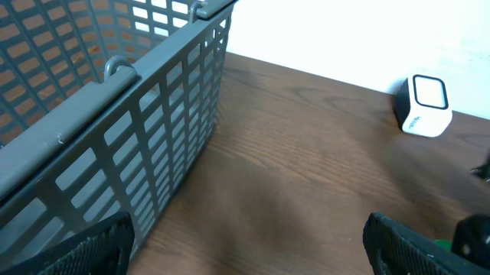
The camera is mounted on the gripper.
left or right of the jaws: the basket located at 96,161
Left.
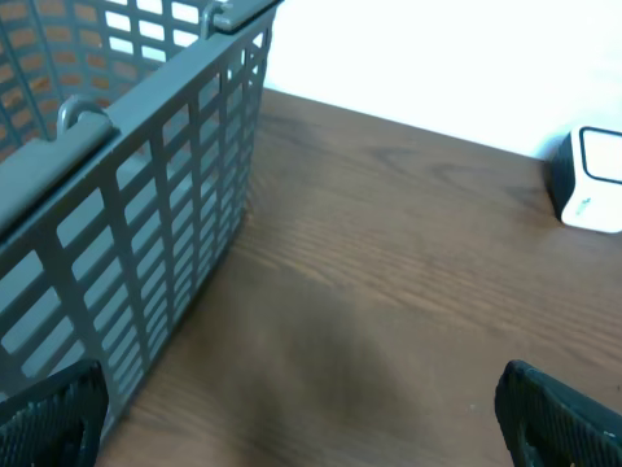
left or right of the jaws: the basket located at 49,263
Left.
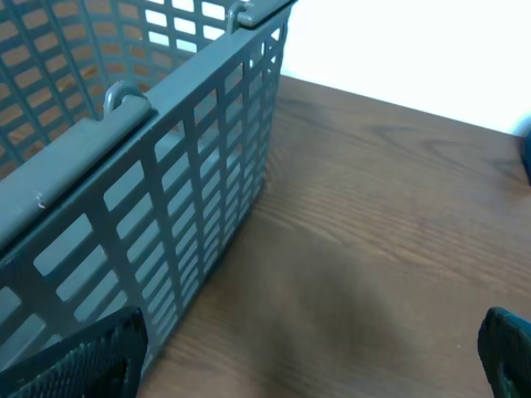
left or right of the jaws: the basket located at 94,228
Left.
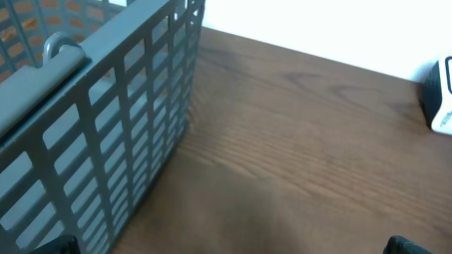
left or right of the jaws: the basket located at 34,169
Left.
